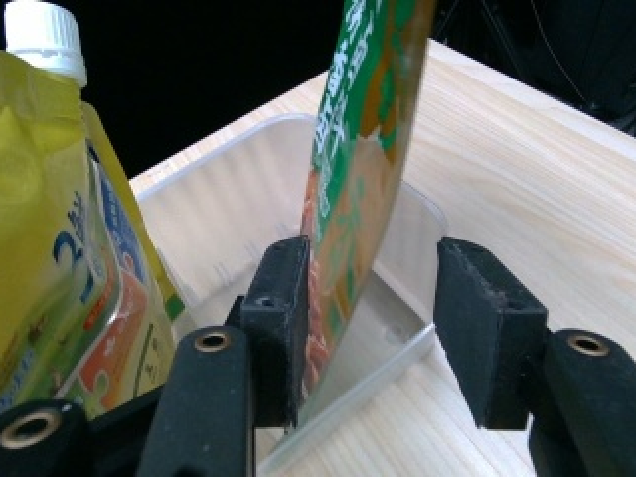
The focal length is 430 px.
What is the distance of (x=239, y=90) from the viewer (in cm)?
86.4

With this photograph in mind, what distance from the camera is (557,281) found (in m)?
0.26

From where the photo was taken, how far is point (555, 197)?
293 mm

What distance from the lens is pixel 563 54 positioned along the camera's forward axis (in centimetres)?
115.0

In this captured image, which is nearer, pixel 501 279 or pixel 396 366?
pixel 501 279

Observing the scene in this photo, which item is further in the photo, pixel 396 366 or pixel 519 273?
pixel 519 273

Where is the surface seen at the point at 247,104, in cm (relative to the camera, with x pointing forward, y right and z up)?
(89.2, -14.4, 27.6)

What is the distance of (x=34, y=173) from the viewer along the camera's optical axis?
4.52 inches

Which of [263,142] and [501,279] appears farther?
[263,142]

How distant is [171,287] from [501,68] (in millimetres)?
1312

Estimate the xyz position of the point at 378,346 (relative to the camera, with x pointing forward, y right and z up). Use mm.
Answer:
(256, 36, -65)

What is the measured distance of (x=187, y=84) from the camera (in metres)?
0.80

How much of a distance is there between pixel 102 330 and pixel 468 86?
0.35m

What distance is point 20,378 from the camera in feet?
0.36

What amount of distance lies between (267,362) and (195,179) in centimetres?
19.1

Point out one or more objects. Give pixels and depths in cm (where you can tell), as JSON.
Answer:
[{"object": "green packet", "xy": [358, 179]}, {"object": "yellow pouch", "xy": [18, 269], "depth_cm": 10.7}]

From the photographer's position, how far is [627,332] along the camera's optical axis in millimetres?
231

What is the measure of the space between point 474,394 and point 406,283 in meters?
0.18
